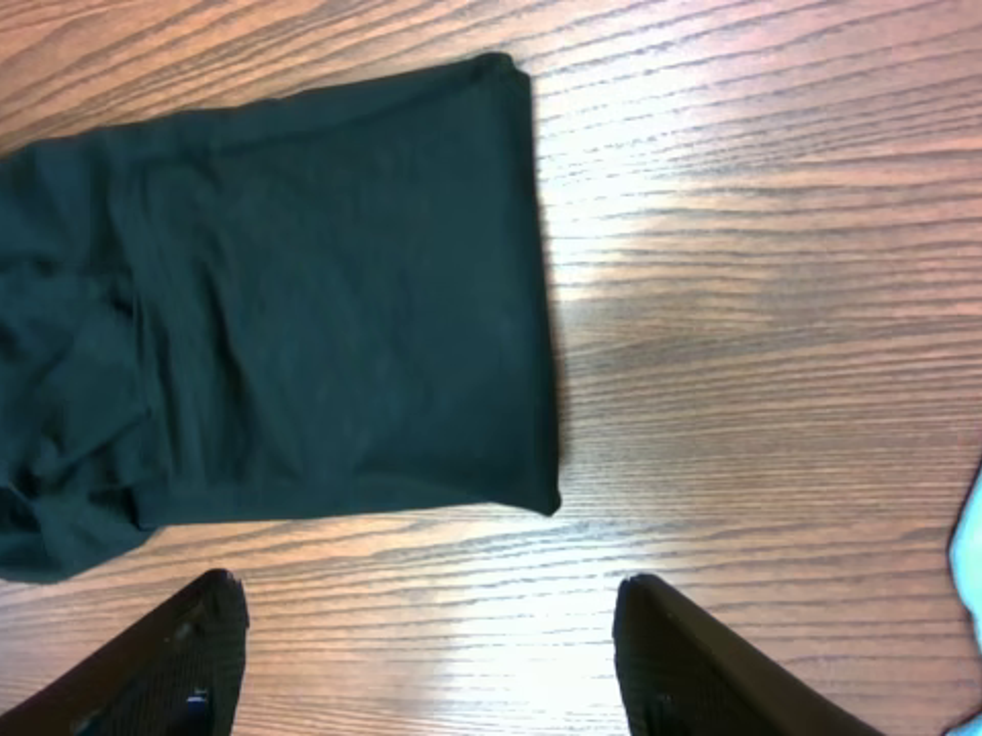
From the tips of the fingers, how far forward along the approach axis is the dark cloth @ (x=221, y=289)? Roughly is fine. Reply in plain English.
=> In the gripper's forward direction, the gap from the tips to the dark cloth @ (x=221, y=289) measures 0.27 m.
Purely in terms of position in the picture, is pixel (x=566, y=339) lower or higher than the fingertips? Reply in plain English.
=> In the picture, pixel (x=566, y=339) appears higher than the fingertips.
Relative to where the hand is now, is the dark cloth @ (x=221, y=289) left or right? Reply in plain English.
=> The side of the gripper that the dark cloth @ (x=221, y=289) is on is the left.
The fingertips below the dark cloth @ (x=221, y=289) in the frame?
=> Yes.
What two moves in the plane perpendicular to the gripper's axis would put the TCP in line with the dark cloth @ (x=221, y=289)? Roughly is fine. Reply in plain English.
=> The alignment correction needed for the dark cloth @ (x=221, y=289) in the tool frame is 0.11 m to the left and 0.04 m down.
